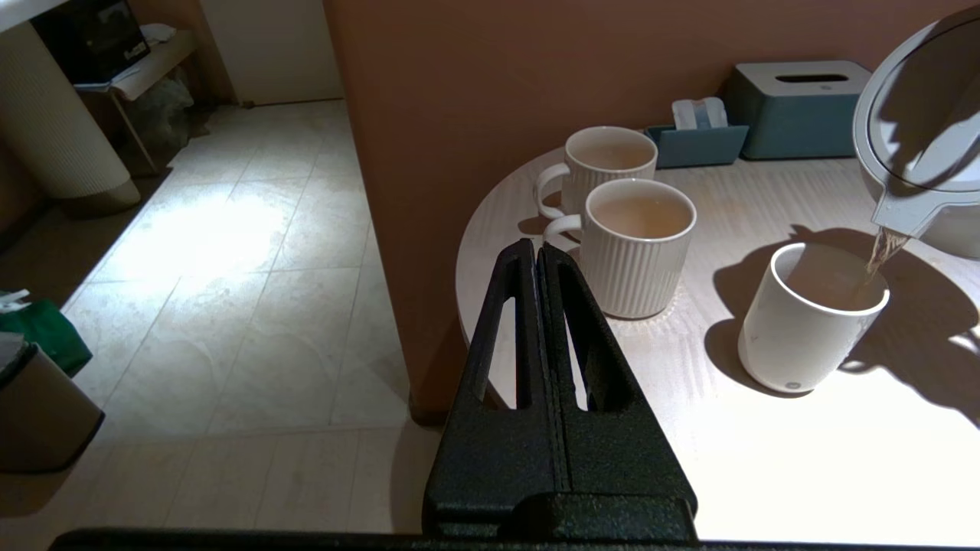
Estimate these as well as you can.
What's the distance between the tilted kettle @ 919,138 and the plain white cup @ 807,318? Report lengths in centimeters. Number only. 14.1
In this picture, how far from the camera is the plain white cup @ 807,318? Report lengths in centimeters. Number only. 33.2
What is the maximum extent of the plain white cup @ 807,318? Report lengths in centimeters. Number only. 11.9
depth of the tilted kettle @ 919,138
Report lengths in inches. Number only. 12.7
